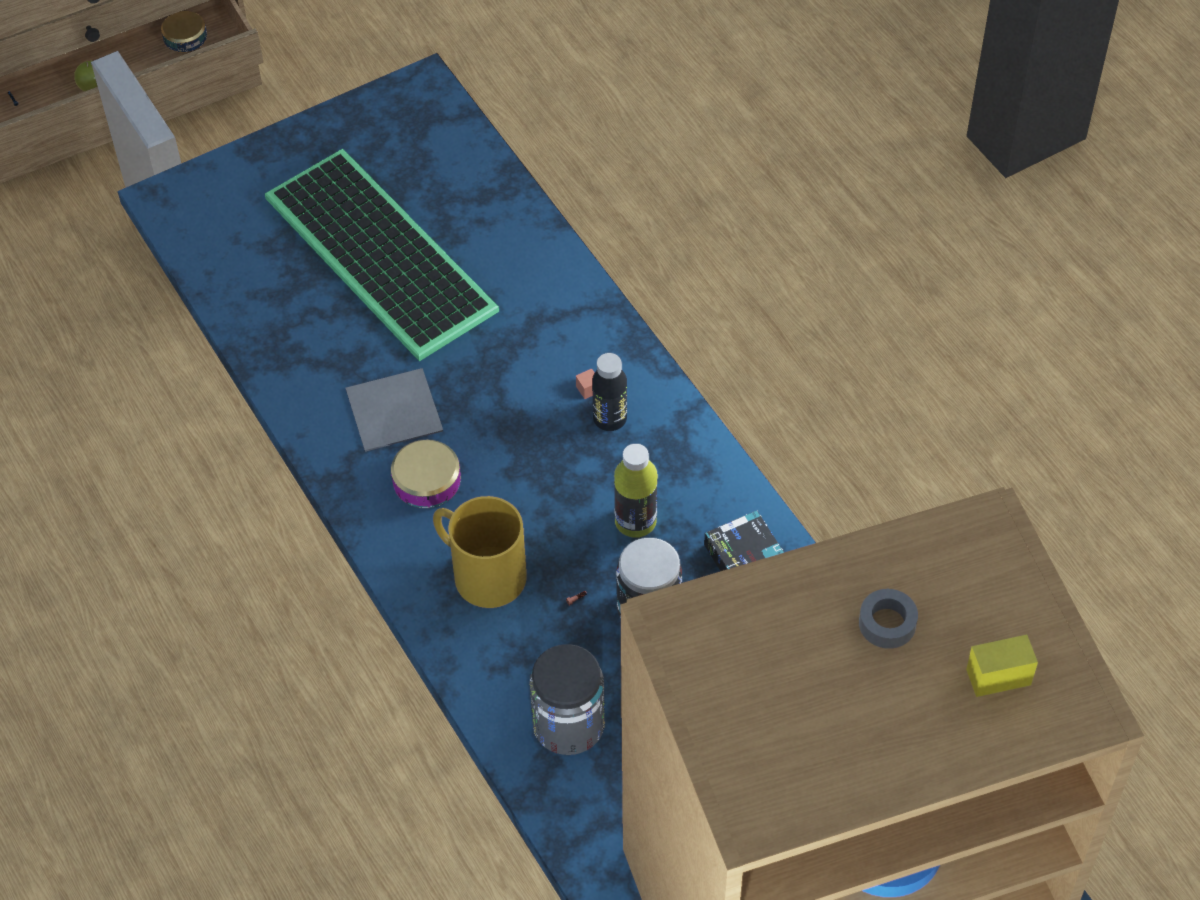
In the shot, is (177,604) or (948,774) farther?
(177,604)

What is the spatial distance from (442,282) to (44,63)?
171.6cm

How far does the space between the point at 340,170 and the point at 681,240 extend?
1.26m

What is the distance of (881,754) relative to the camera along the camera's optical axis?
6.822 ft

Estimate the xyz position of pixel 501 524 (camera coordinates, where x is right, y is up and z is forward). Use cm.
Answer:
(-11.9, -9.0, 279.6)

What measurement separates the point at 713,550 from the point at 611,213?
1.67 m

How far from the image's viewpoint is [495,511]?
2.78 m

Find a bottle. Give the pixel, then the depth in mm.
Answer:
(635, 493), 2772 mm

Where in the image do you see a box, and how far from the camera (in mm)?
(741, 542), 2813 mm

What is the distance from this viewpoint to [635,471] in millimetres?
2755

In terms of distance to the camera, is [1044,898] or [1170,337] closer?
[1044,898]

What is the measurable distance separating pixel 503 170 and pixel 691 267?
3.767ft

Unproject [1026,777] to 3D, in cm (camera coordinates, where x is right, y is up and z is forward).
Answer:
(38.2, -29.4, 207.4)

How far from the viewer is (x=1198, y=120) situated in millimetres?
4494

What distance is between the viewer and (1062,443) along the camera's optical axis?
160.10 inches

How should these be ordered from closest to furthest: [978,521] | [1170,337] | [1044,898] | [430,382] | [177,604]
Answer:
[978,521] → [1044,898] → [430,382] → [177,604] → [1170,337]

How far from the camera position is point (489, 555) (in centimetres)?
283.6

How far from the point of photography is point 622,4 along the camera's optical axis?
4.69m

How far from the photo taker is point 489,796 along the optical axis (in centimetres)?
369.3
